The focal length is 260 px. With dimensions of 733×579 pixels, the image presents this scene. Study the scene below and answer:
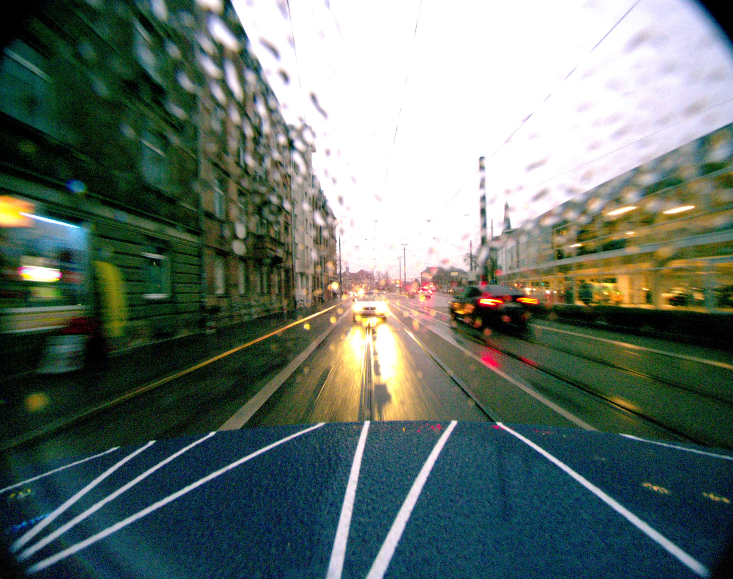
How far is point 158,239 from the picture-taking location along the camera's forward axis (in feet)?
27.3

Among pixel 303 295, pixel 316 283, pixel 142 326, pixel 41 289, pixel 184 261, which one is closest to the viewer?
pixel 41 289

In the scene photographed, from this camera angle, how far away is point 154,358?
21.9ft

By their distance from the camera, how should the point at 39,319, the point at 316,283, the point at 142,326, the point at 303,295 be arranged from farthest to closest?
the point at 316,283 > the point at 303,295 > the point at 142,326 > the point at 39,319

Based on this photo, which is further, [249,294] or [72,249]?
[249,294]

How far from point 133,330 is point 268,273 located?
418 inches

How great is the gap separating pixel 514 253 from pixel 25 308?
37.0 m

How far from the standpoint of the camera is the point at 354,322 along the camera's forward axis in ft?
42.8

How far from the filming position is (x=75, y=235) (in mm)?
6330

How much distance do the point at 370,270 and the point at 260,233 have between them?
120 feet

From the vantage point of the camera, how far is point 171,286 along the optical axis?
8887mm

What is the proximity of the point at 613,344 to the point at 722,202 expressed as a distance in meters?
15.6

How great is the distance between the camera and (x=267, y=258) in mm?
15264

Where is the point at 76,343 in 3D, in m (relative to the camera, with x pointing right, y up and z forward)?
(-5.68, -0.98, 5.01)

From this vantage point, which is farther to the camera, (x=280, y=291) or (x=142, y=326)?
(x=280, y=291)

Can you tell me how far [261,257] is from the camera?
597 inches

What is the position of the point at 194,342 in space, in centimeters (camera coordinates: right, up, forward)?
(-590, -170, 876)

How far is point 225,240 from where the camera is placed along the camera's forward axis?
40.2ft

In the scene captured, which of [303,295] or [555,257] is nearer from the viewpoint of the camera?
[555,257]

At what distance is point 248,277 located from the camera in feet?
47.9

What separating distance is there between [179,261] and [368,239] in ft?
113

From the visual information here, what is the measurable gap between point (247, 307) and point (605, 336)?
15.7 m

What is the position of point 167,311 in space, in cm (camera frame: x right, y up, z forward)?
(-677, -66, 868)
